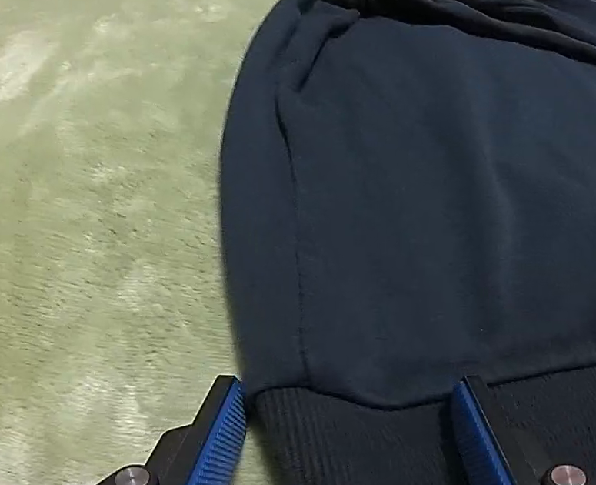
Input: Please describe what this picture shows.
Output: A dark navy garment with a ribbed edge lies on a soft, pale green surface, with two black and blue gripper fingers reaching in from the bottom.
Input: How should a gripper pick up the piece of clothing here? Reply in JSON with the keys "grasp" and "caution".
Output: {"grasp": "pinch the ribbed edge between the fingers and lift slowly", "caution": "avoid catching the fabric underneath"}
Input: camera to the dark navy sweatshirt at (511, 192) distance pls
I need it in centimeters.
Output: 16.9 centimeters
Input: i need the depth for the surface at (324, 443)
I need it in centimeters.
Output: 10.8 centimeters
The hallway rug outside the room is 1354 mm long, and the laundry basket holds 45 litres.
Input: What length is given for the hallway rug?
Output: The hallway rug is 1354 mm long.
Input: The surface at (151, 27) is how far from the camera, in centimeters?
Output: 27.5 centimeters
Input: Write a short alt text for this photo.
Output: Dark garment on pale green plush fabric
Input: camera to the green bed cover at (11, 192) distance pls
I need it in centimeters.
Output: 16.7 centimeters
